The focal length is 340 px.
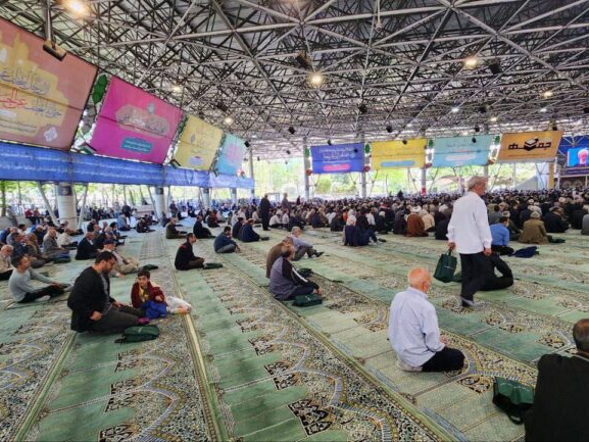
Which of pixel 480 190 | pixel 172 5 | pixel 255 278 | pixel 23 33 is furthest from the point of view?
pixel 172 5

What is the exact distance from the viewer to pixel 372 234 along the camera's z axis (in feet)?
30.3

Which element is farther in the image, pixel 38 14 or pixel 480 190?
pixel 38 14

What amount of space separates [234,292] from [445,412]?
362cm

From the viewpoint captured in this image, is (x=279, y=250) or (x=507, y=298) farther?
(x=279, y=250)

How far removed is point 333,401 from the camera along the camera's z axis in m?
2.31

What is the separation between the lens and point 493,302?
13.2 feet

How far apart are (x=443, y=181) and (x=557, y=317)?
4790 cm

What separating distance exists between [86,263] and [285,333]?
665cm

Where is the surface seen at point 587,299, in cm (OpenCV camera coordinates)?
(351, 94, 399)

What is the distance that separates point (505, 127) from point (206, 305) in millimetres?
31078

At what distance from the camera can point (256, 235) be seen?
11.0 meters

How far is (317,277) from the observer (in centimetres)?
586

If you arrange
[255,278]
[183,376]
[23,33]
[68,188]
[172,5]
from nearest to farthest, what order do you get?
[183,376] < [255,278] < [23,33] < [172,5] < [68,188]

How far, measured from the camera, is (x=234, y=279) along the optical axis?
607 centimetres

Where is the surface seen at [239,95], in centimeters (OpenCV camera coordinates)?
(-274, -628, 1721)

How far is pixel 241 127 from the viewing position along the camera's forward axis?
24.3m

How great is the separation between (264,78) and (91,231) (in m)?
8.75

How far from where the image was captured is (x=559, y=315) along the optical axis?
3551 mm

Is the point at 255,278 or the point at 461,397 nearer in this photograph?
the point at 461,397

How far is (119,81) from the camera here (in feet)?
34.4

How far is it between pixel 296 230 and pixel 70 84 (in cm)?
738

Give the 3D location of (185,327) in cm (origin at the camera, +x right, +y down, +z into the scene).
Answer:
(-121, 119, 386)
